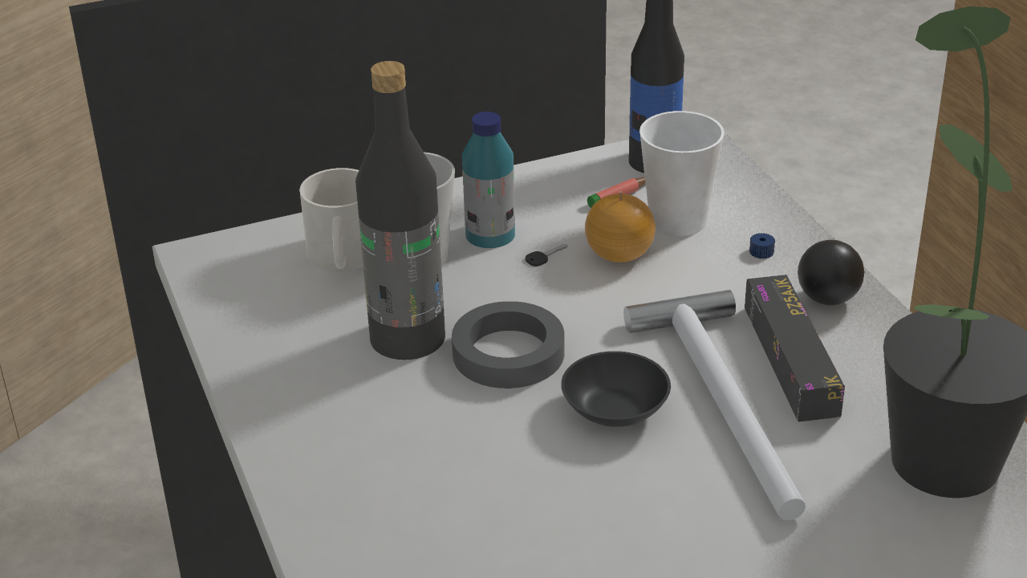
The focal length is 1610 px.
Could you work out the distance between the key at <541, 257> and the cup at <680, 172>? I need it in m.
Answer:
Roughly 0.17 m.
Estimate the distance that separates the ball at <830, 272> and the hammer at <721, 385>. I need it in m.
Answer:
Roughly 0.19 m.
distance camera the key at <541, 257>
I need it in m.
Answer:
Roughly 1.73 m.
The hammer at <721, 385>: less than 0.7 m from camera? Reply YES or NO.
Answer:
NO.
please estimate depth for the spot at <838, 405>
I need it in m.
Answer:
Roughly 1.49 m.
